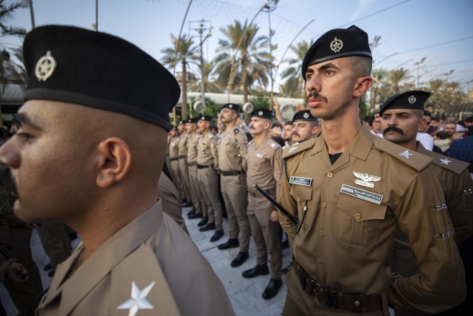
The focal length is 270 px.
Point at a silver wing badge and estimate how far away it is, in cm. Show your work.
Pixel: (366, 179)
Edges: (353, 174), (380, 180)
Size in pixels = √((380 − 353)² + (180 − 174)²) = 28 px
Real size ≈ 6.9 cm
Depth = focal length × real size ÷ size in pixels = 270 × 6.9 ÷ 28 = 66.5 cm
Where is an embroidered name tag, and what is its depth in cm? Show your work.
Pixel: (361, 194)
Edges: (341, 187), (382, 200)
Size in pixels = √((382 − 341)² + (200 − 187)²) = 43 px
Real size ≈ 10.6 cm
Depth = focal length × real size ÷ size in pixels = 270 × 10.6 ÷ 43 = 66.6 cm
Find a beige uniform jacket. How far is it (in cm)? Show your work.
Pixel: (371, 221)
Edges: (286, 149), (462, 300)
Size in pixels = √((462 − 286)² + (300 − 149)²) = 232 px
Real size ≈ 58.3 cm
Depth = focal length × real size ÷ size in pixels = 270 × 58.3 ÷ 232 = 67.8 cm
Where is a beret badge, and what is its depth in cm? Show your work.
Pixel: (45, 67)
Edges: (39, 80), (50, 51)
Size in pixels = √((50 − 39)² + (80 − 51)²) = 31 px
Real size ≈ 4.8 cm
Depth = focal length × real size ÷ size in pixels = 270 × 4.8 ÷ 31 = 41.8 cm
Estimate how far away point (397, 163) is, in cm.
68.3
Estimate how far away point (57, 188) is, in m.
0.41
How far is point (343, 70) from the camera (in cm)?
72.0
